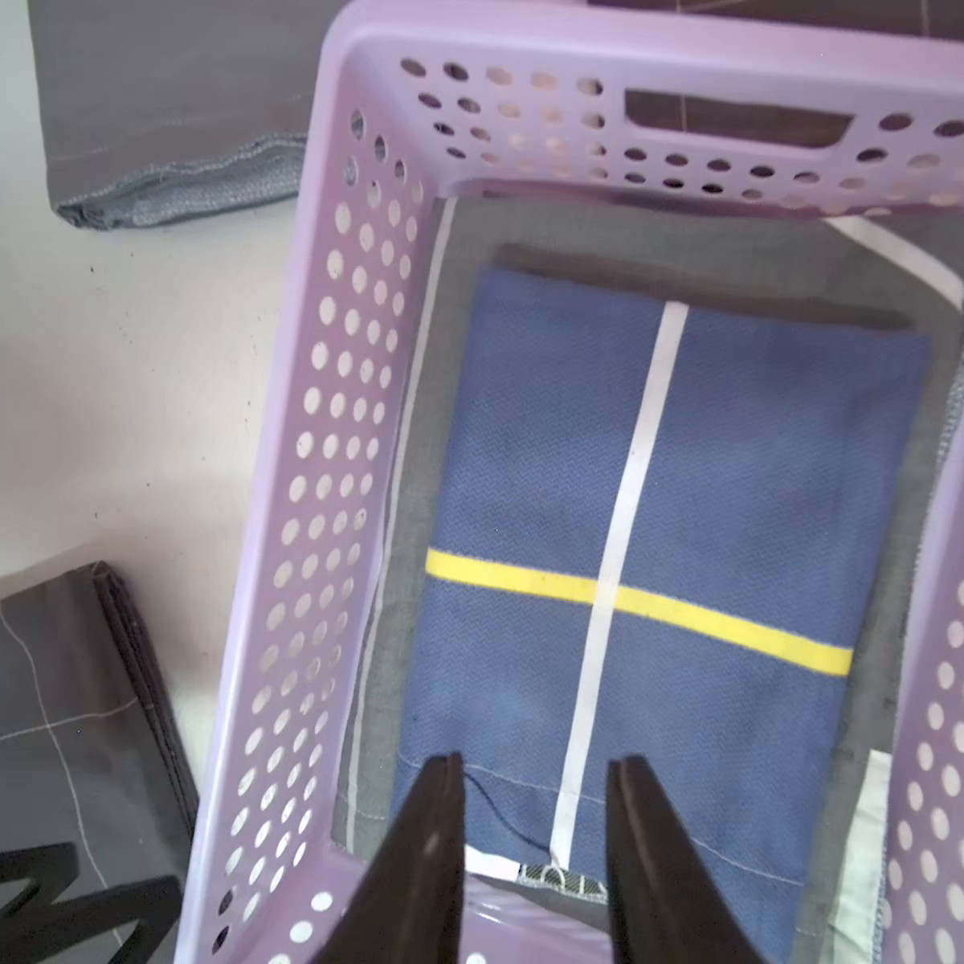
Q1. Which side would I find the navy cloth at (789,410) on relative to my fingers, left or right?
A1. Right

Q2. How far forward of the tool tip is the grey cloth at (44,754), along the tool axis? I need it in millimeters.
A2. 129 millimeters

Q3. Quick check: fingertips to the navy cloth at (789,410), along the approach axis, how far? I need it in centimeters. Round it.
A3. 10 centimeters

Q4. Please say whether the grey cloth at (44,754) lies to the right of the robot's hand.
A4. No

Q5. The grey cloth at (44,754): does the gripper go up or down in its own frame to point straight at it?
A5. Down

